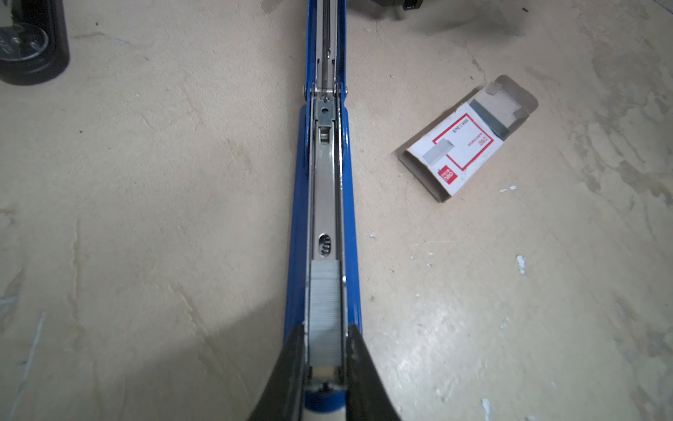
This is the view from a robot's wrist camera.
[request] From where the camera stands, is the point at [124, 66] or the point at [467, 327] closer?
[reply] the point at [467, 327]
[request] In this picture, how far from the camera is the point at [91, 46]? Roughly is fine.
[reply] approximately 16 centimeters
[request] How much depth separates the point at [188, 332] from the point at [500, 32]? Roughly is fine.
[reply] approximately 14 centimeters
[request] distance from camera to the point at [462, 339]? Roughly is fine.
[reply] approximately 12 centimeters
